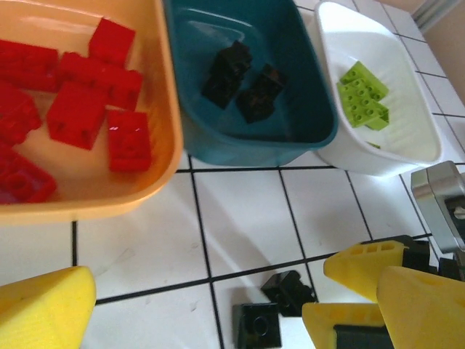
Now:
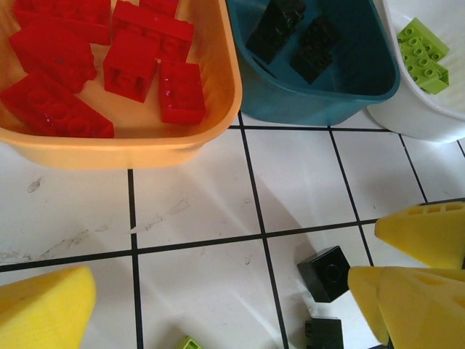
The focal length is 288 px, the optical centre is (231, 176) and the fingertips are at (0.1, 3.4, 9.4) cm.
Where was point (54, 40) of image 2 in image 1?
out of view
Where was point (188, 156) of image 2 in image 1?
[135, 205]
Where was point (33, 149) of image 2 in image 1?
out of view
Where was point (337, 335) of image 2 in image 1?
out of view
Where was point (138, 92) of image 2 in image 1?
[85, 140]
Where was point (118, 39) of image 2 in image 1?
[63, 91]
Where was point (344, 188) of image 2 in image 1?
[292, 227]
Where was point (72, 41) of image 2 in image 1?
[13, 94]
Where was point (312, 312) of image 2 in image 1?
out of view
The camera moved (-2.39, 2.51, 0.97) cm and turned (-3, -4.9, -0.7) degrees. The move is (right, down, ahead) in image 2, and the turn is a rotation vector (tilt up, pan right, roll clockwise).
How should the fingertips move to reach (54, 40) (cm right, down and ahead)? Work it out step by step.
Match in image 1: out of view, so can't triangulate
Estimated depth ≈ 19.8 cm
Right of the camera = (x − centre x) × depth ÷ focal length = (54 − 231) × 19.8 ÷ 288 = -12.2 cm
Down from the camera = (y − centre y) × depth ÷ focal length = (40 − 176) × 19.8 ÷ 288 = -9.4 cm
Offset = (right, down, depth) − fingertips = (-12.2, -9.4, 19.8) − (0.1, 3.4, 9.4) = (-12.3, -12.8, 10.4) cm
Is that point where the fingertips would close? no
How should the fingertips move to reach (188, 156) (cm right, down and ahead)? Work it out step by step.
Match in image 1: (135, 205)
Lens distortion: small
Corrected for the turn = (135, 205) rotated by (3, 4.9, 0.7) degrees = (162, 188)
Parallax in y = 188 − 156 = 32 px
Pixels from centre = 188 − 176 = 12 px
Depth = (focal length × move down − pixels from centre × move ahead) ÷ parallax = (288 × 2.51 − 12 × 0.97) ÷ 32 = (722.88 − 11.64) ÷ 32 = 711.24 ÷ 32 = 22.2 cm
Right of the camera = (x − centre x) × depth ÷ focal length = (188 − 231) × 22.2 ÷ 288 = -3.3 cm
Down from the camera = (y − centre y) × depth ÷ focal length = (156 − 176) × 22.2 ÷ 288 = -1.5 cm
Offset = (right, down, depth) − fingertips = (-3.3, -1.5, 22.2) − (0.1, 3.4, 9.4) = (-3.4, -4.9, 12.8) cm
Is that point where the fingertips would close? no
